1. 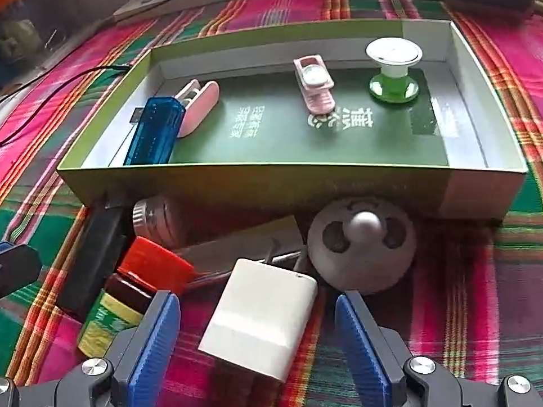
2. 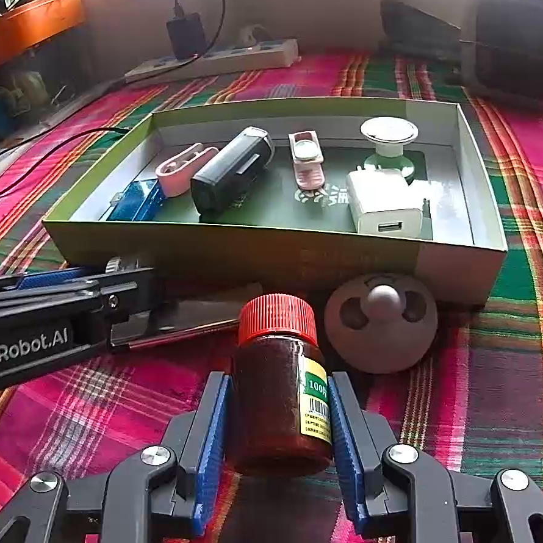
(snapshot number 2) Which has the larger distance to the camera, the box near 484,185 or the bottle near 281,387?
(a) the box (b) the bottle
a
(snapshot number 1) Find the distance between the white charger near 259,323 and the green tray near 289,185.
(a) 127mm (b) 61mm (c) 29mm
b
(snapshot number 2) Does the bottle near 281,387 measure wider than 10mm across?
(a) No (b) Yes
b
